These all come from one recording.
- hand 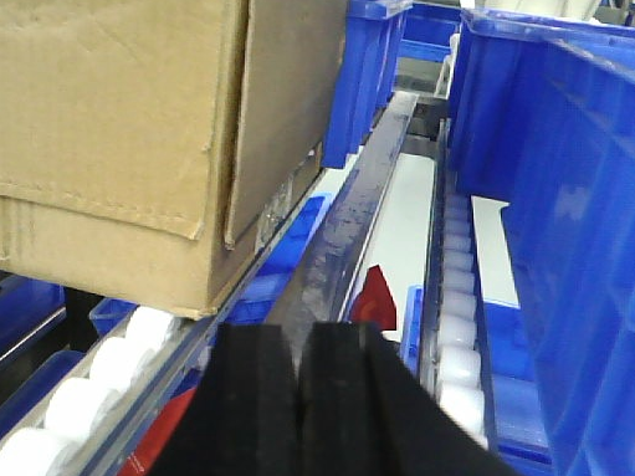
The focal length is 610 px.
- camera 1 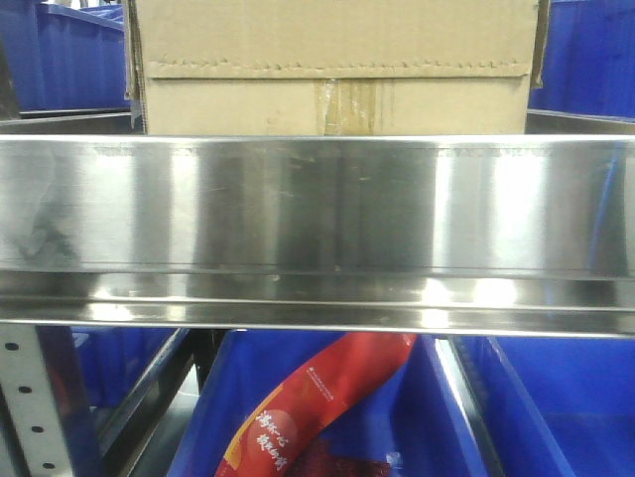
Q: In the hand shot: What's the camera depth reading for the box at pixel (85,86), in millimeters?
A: The camera is separated from the box at pixel (85,86) by 289 mm.
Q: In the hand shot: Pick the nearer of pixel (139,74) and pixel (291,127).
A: Out of pixel (139,74) and pixel (291,127), closest to the camera is pixel (139,74).
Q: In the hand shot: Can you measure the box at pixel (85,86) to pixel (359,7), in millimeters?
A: A string stretched from the box at pixel (85,86) to pixel (359,7) would measure 342 mm.
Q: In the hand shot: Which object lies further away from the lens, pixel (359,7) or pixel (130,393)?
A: Comparing pixel (359,7) with pixel (130,393), the object at greater depth is pixel (359,7).
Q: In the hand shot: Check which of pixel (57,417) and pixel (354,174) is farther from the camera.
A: Measured from the camera, the farther of pixel (57,417) and pixel (354,174) is pixel (354,174).
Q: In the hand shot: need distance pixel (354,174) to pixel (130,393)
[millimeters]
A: The distance of pixel (354,174) from pixel (130,393) is about 312 mm.
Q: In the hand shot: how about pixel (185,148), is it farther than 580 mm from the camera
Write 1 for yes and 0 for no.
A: 0
